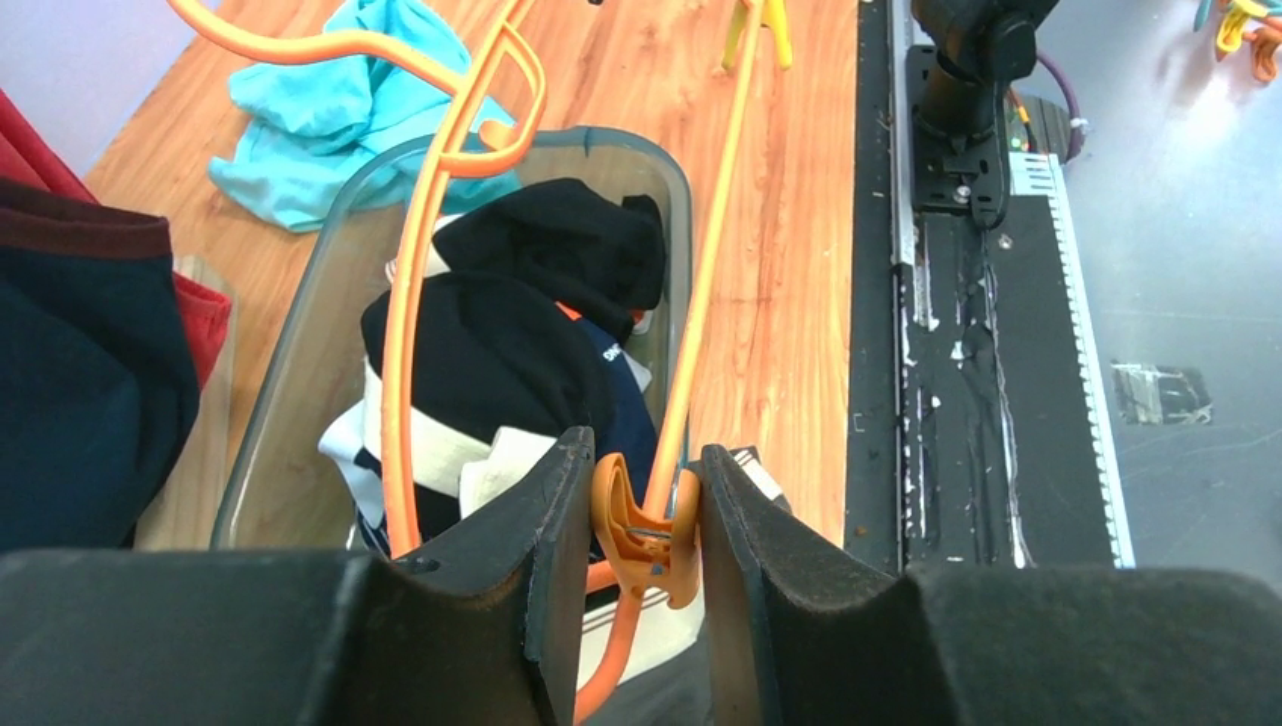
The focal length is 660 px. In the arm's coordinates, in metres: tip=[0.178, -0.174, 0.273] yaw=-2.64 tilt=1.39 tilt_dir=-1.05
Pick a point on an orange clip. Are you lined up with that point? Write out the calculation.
Orange clip: pixel (647, 545)
Spot straight below the gripper: (705, 625)
Error right in the image ≈ 0.001 m
Error up in the image ≈ -0.022 m (as if seen from straight overhead; perspective puts the point's pixel above the landing spot)
Image right, in the arm's axes = (cos(yaw), sin(yaw)) = (cos(-2.64), sin(-2.64)) = (-0.877, -0.481)
Image up, in the arm's axes = (-sin(yaw), cos(yaw)) = (0.481, -0.877)
Move = error right · image right + error up · image up = 0.001 · (-0.877, -0.481) + (-0.022) · (0.481, -0.877) = (-0.011, 0.019) m
Target = tip + move = (0.178, -0.174) + (-0.011, 0.019) = (0.167, -0.155) m
Distance to move = √((-0.011)² + 0.019²) = 0.022 m
Lined up (within 0.02 m)? 0.022 ≥ 0.02, so no
